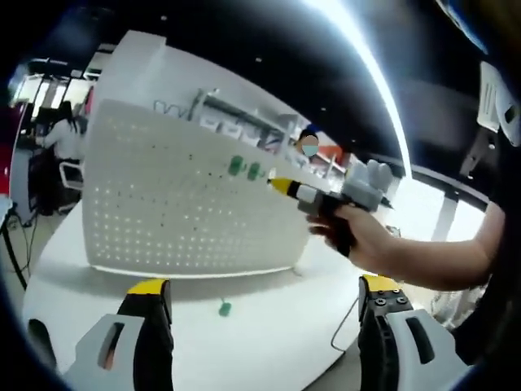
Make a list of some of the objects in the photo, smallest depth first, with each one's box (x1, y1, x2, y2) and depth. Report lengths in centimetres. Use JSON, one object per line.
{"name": "white pegboard", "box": [83, 100, 327, 278], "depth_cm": 30.6}
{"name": "green plastic part", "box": [219, 302, 232, 317], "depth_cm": 34.2}
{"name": "green plastic part", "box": [228, 156, 243, 176], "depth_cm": 37.6}
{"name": "green plastic part", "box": [247, 162, 260, 181], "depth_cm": 40.8}
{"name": "metal shelf rack", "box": [188, 89, 345, 178], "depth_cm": 200.5}

